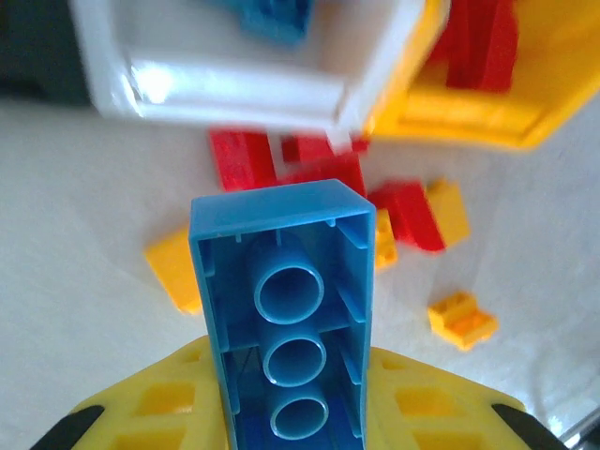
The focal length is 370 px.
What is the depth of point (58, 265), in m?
0.187
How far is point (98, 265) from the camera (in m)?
0.193
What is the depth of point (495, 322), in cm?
24.6
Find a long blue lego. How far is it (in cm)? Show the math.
Pixel: (282, 255)
Edges: (204, 315), (370, 315)
Size in pixels = 370 - 204 = 166 px
True size ≈ 3.1 cm
Distance = focal length * true size / size in pixels = 370 * 3.1 / 166 = 6.9 cm
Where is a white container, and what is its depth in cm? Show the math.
Pixel: (165, 60)
Edges: (85, 67), (393, 67)
Size in pixels = 393 - 85 = 308 px
True size ≈ 12.6 cm
Distance = focal length * true size / size in pixels = 370 * 12.6 / 308 = 15.1 cm
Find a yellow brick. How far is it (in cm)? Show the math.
Pixel: (170, 257)
Edges: (165, 237), (178, 308)
Size in pixels = sqrt((178 - 165)^2 + (308 - 237)^2) = 72 px
True size ≈ 3.8 cm
Distance = focal length * true size / size in pixels = 370 * 3.8 / 72 = 19.5 cm
